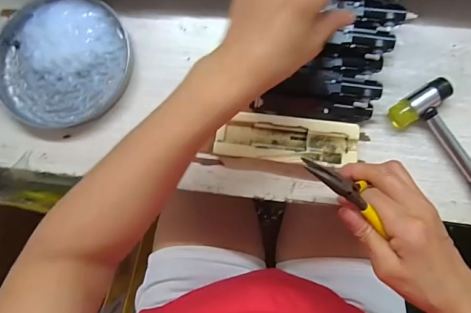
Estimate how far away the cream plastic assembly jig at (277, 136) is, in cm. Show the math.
Edges: (216, 132), (357, 147)
Actual size ≈ 14.1 cm
Size in pixels = sqrt((357 - 216)^2 + (147 - 132)^2) = 142 px
Focal length ≈ 340 px
Depth = focal length * actual size / size in pixels = 340 * 14.1 / 142 = 33.8 cm
